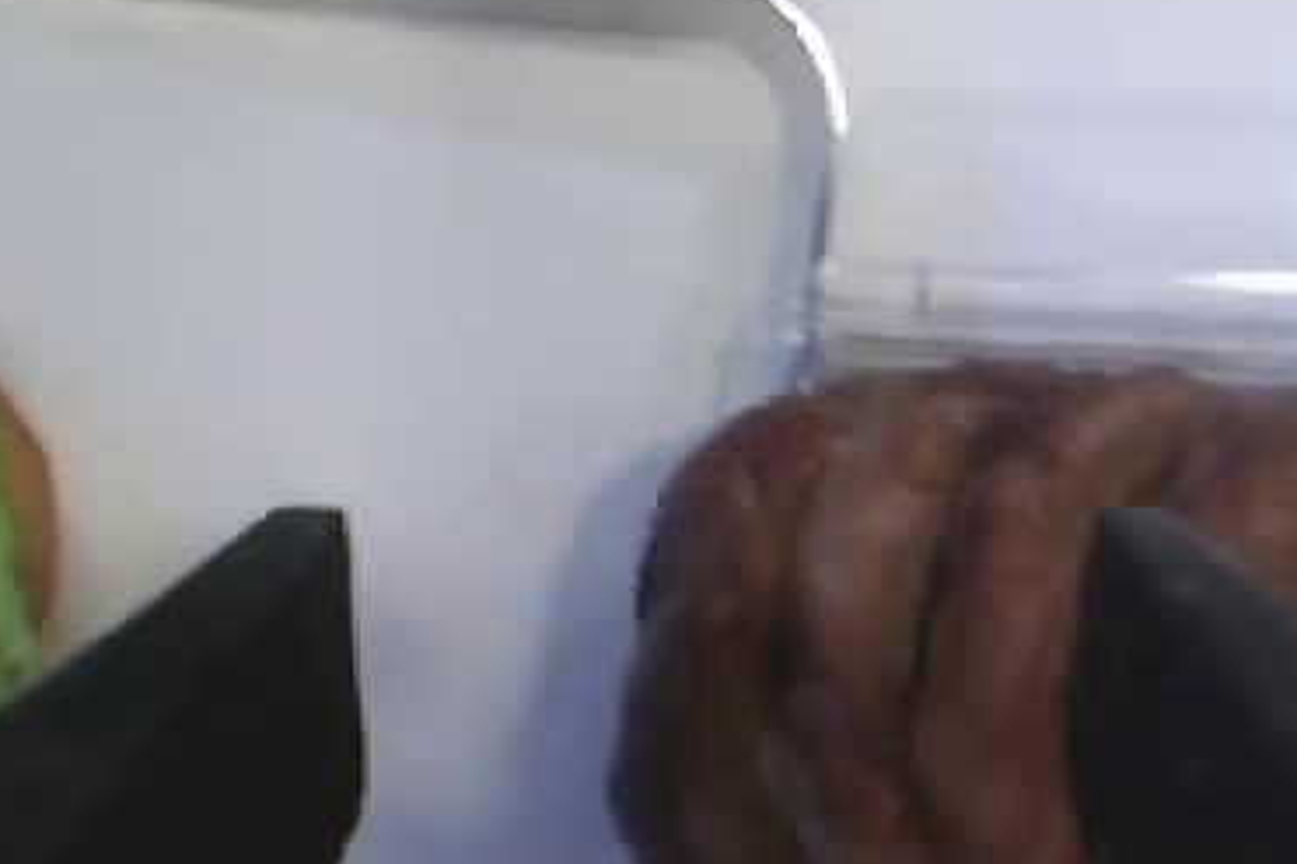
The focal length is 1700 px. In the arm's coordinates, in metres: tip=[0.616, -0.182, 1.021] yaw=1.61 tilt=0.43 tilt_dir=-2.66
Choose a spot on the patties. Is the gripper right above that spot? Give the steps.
Patties: at (994, 620)
Going straight down, the gripper lands at: (873, 474)
Gap right in the image ≈ 0.016 m
Gap up in the image ≈ -0.020 m
Image right, in the arm's axes = (cos(yaw), sin(yaw)) = (cos(1.61), sin(1.61)) = (-0.039, 0.999)
Image up, in the arm's axes = (-sin(yaw), cos(yaw)) = (-0.999, -0.039)
Move = gap right * image right + gap up * image up = 0.016 * (-0.039, 0.999) + (-0.020) * (-0.999, -0.039) = (0.019, 0.017) m
Goal = tip + move = (0.616, -0.182) + (0.019, 0.017) = (0.635, -0.165) m
Length of the move = sqrt(0.019^2 + 0.017^2) = 0.025 m
Lined up (within 0.02 m)? 0.025 >= 0.02, so no
